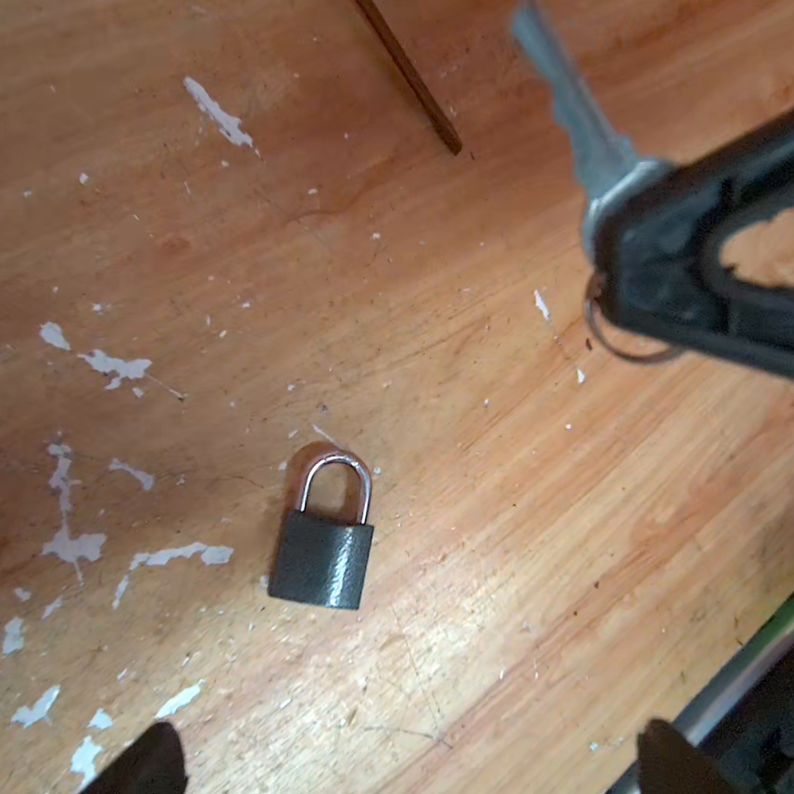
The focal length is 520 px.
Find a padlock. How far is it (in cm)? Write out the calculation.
Position in the image: (324, 546)
Opposite edges: (284, 519), (372, 536)
Span in the image = √((372 − 284)² + (536 − 519)²) = 90 px
True span ≈ 3.1 cm
Distance = focal length × true span / span in the image = 520 × 3.1 / 90 = 17.9 cm
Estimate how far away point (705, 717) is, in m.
0.24
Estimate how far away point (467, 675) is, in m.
0.21
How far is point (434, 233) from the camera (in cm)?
21.0
